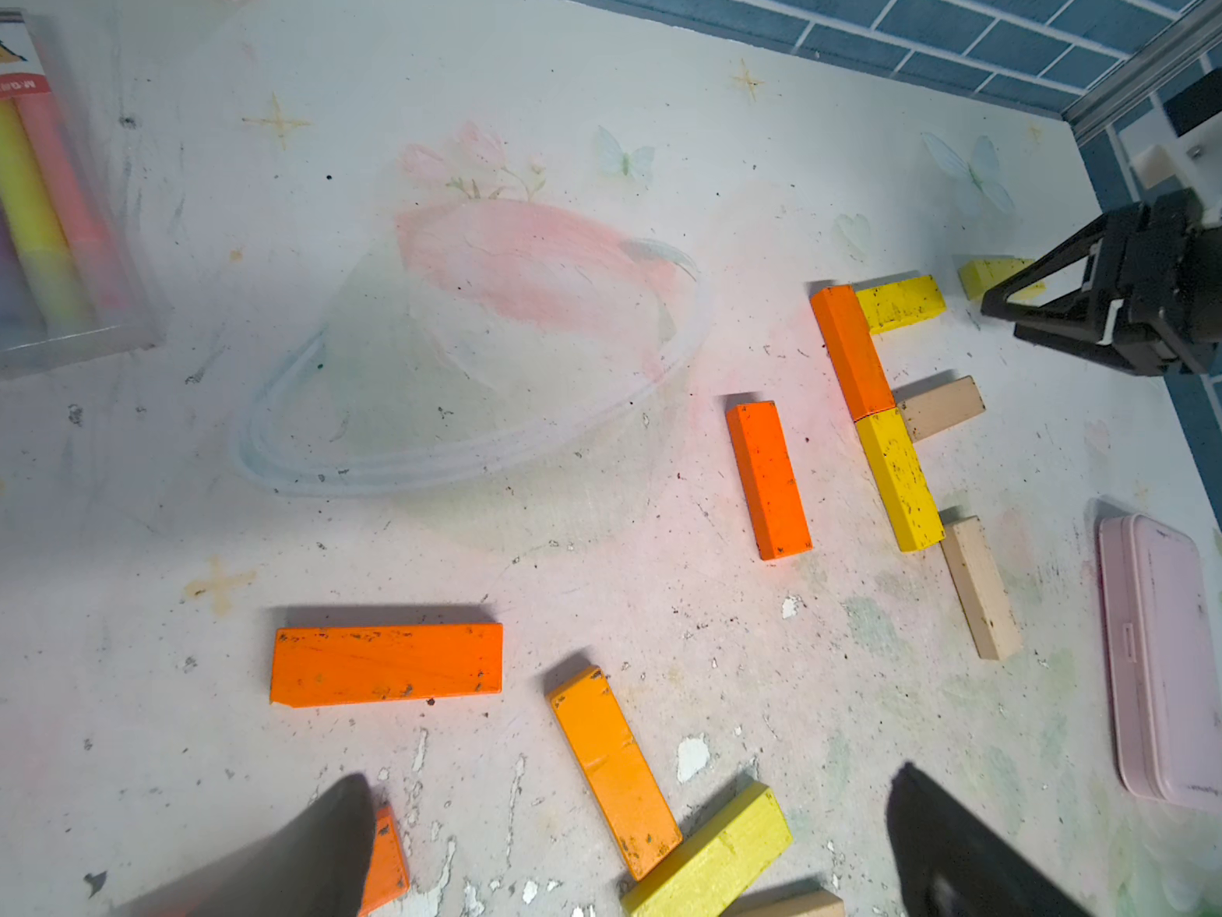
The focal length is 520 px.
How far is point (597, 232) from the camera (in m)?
0.32
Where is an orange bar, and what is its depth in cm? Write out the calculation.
Location: (586, 707)
Endpoints: (590, 785), (644, 759)
Span in the image = √((644 - 590)² + (785 - 759)²) = 60 px
Physical span ≈ 2.7 cm
Depth = focal length · physical span / span in the image = 520 · 2.7 / 60 = 23.4 cm
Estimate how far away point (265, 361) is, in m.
0.24
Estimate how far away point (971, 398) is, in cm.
39.4
